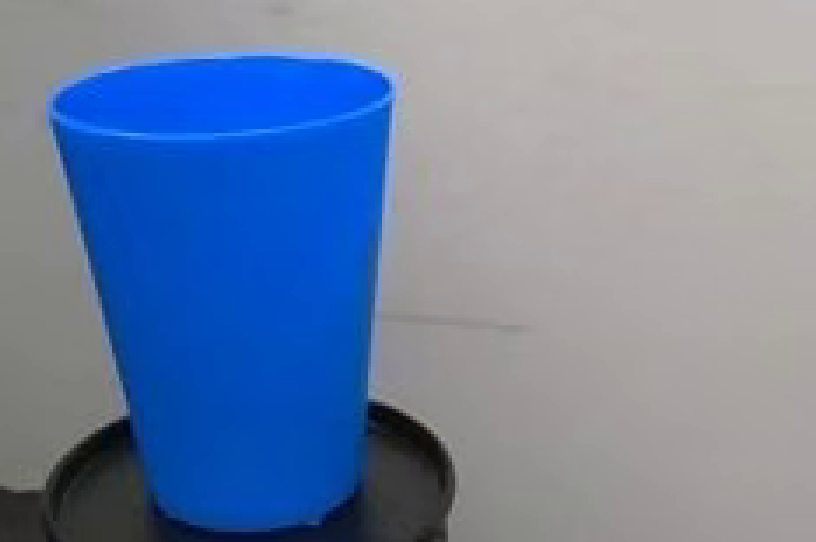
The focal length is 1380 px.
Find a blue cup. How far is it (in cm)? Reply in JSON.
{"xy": [222, 176], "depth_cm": 22.0}
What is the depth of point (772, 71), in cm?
62.4
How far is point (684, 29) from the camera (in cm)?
62.7
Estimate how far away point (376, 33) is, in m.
0.669
